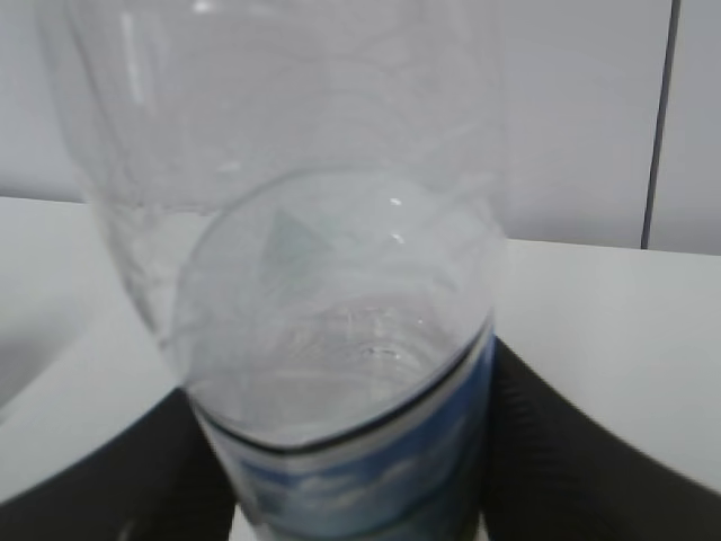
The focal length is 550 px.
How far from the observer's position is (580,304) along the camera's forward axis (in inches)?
11.55

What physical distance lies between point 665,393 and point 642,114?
0.142 m

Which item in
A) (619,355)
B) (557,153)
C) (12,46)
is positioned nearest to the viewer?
(619,355)

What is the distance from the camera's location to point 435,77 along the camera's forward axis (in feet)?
0.969

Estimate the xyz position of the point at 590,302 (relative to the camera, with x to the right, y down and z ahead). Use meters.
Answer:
(0.120, 0.028, 0.293)

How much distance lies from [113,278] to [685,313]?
14.32 inches

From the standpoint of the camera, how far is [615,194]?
31.9 centimetres

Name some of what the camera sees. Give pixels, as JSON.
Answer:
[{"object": "bottle", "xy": [339, 259]}]

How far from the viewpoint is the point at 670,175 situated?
0.303 meters

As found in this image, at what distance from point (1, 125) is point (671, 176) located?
551 mm

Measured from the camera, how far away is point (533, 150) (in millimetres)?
324

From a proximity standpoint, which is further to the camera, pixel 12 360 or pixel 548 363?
pixel 12 360

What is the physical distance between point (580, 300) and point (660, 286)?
0.136 ft

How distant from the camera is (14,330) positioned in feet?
1.221

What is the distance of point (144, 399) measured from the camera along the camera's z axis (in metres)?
0.297

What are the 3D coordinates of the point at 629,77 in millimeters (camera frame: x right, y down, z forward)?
(134, -87, 282)

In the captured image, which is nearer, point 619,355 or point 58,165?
point 619,355

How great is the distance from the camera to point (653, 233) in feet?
1.067
